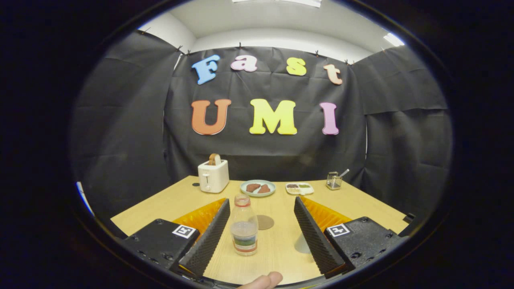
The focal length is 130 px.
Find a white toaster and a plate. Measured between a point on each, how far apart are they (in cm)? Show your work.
White toaster: pixel (213, 174), depth ≈ 61.1 cm
Plate: pixel (261, 182), depth ≈ 78.6 cm
Difference across the image ≈ 25.5 cm
Depth difference = 78.6 − 61.1 = 17.5 cm
Distance = √(difference across the image² + depth difference²) = √(25.5² + 17.5²) = 30.9 cm
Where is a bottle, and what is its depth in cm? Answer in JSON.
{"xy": [245, 223], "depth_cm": 20.5}
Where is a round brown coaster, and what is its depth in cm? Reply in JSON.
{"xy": [266, 222], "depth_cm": 38.8}
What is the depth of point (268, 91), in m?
0.94
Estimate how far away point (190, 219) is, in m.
0.09
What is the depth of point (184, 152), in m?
0.89
